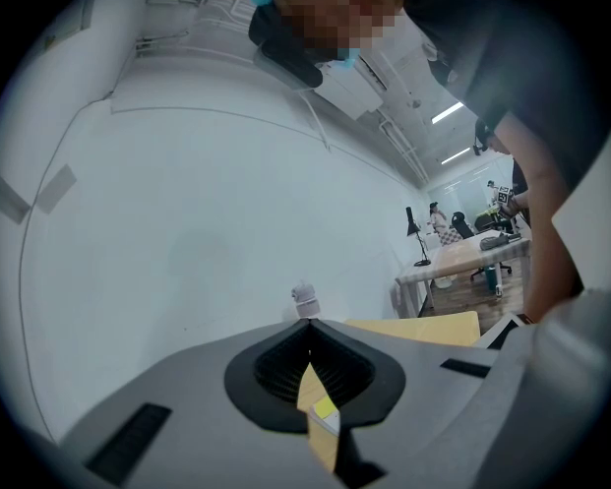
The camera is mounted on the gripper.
### Give me the range from the camera to the spot at pixel (284, 201).
[a] 2.6 ft
[b] 1.5 ft
[a] 2.6 ft

### In this picture, how far from the camera is the spot at pixel (191, 303)?
[a] 0.6 ft
[b] 0.3 ft
[c] 3.0 ft
[d] 1.4 ft
[d] 1.4 ft

### If I'm looking through this camera, how far away is the spot at pixel (435, 281)?
[a] 3.7 ft
[b] 0.9 ft
[c] 1.8 ft
[d] 7.5 ft
[d] 7.5 ft

### nearer the camera? the spot at pixel (390, 136) or the spot at pixel (397, 252)
[a] the spot at pixel (390, 136)
[b] the spot at pixel (397, 252)
[b] the spot at pixel (397, 252)

